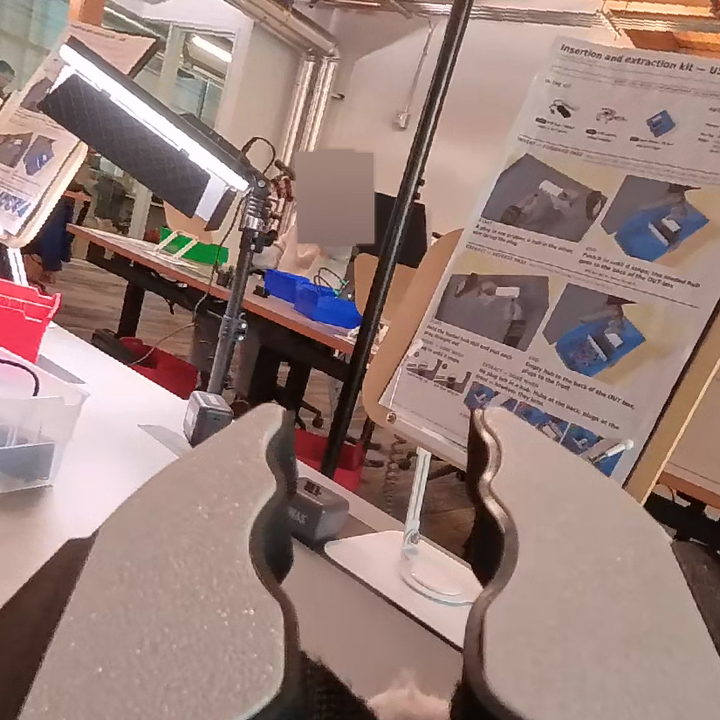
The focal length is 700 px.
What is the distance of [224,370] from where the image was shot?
1.189m

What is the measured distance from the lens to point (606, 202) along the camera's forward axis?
0.707m

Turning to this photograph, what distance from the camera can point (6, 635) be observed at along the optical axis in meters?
0.077

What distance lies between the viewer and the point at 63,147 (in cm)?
134.0

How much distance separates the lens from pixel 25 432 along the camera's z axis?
650mm

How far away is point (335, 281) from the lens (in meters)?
3.689

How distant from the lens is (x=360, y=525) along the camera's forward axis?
849 millimetres

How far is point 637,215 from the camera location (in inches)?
26.93

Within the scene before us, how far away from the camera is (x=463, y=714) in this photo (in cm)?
7.3

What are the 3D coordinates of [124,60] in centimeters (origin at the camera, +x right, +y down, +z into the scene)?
(-42.3, -52.3, 138.7)
